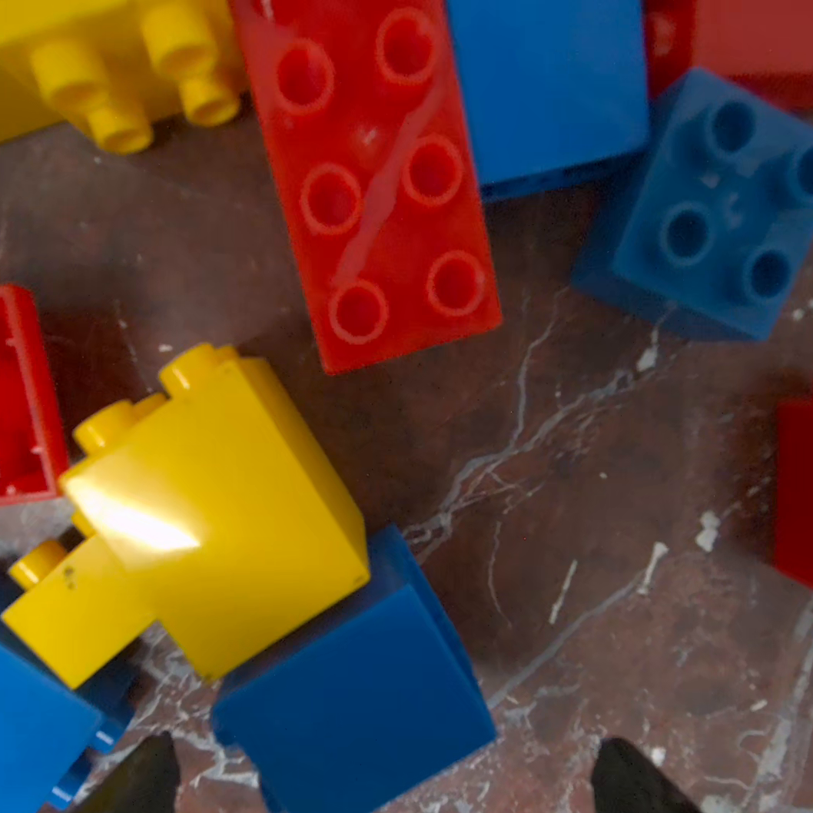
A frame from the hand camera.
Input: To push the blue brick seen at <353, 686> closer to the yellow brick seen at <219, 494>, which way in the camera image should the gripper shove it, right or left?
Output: left
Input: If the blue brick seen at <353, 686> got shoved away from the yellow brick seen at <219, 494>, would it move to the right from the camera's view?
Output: yes
